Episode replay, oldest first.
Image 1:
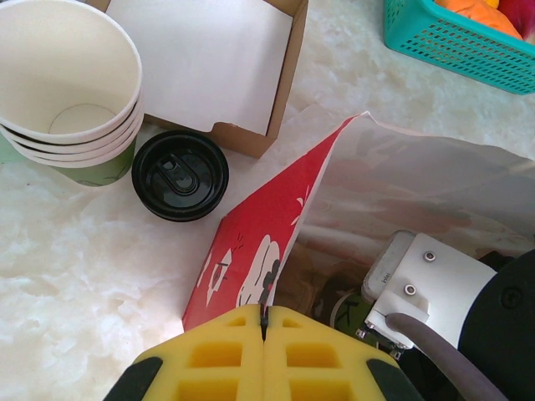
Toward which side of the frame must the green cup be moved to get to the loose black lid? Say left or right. Left.
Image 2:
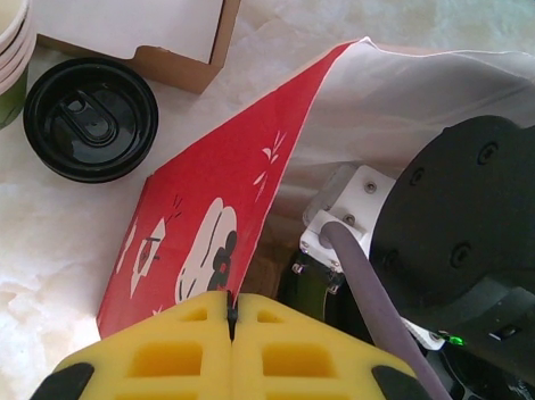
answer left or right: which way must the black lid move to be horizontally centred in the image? Right.
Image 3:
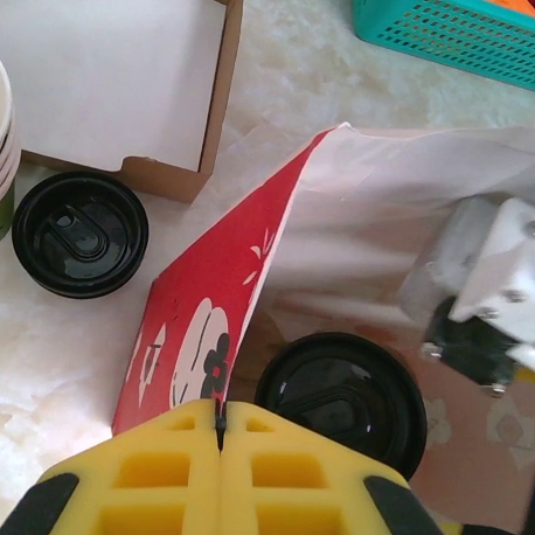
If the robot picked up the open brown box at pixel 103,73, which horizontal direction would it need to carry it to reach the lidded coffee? Right.
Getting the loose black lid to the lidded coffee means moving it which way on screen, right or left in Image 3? Right.
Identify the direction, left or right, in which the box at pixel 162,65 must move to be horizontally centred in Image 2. Right.
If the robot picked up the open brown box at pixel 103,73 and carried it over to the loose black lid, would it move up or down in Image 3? Down.
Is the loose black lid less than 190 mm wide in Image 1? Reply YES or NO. YES.
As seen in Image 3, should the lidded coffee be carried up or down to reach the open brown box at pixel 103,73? Up.
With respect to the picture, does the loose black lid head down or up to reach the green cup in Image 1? Down.
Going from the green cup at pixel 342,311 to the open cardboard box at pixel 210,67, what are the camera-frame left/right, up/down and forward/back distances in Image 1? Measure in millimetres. Left 132 mm / up 252 mm / forward 73 mm.
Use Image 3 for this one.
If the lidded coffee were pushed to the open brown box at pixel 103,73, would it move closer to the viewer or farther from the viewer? Farther.
